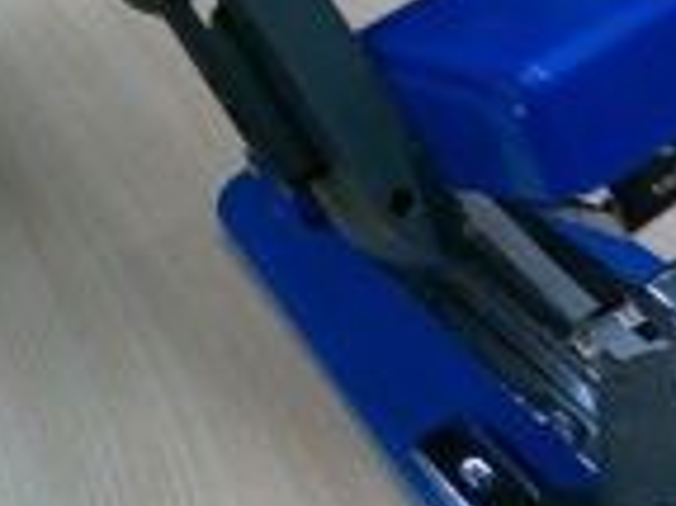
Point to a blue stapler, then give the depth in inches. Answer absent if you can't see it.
(541, 248), 5.9 inches
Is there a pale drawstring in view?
no
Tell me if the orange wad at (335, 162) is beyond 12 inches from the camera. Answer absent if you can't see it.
absent
